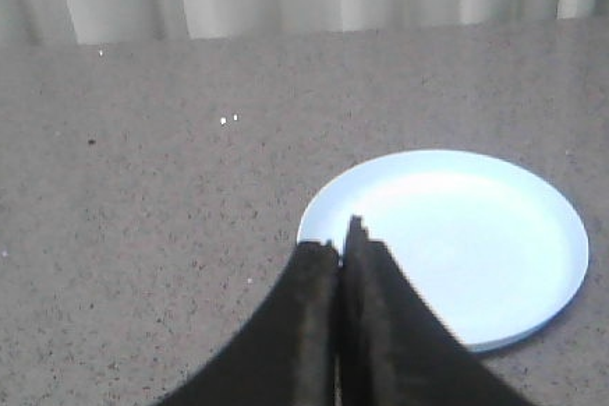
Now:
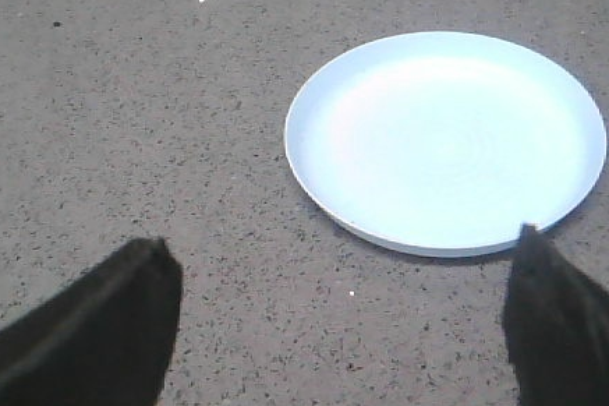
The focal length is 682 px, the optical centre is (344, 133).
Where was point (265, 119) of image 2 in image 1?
[279, 227]
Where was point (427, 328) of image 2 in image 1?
out of view
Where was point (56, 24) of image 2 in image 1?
[90, 142]
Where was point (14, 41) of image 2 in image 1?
[52, 156]
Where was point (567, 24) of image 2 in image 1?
[553, 144]
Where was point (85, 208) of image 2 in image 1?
[113, 308]
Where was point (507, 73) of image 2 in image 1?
[499, 187]
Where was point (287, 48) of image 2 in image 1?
[300, 163]
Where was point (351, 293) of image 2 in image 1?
hidden
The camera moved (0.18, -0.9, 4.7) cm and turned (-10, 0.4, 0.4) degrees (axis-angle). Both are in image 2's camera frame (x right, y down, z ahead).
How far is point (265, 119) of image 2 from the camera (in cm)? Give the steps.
Match in image 1: (279, 227)
Lens distortion: small
With the camera's turn undone = (279, 227) rotated by (10, -0.4, -0.4) degrees = (275, 108)
Parallax in y = 108 - 119 = -11 px
Pixels from centre = 108 - 133 = -25 px
Depth = (focal length · move down - pixels from centre · move ahead) / parallax = (682 · (-0.9) - (-25) · 4.7) / (-11) = (-613.8 - (-117.5)) / (-11) = -496.3 / (-11) = 45.1 cm
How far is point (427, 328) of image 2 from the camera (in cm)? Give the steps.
Match in image 1: out of view, so can't triangulate
Depth ≈ 32.5 cm
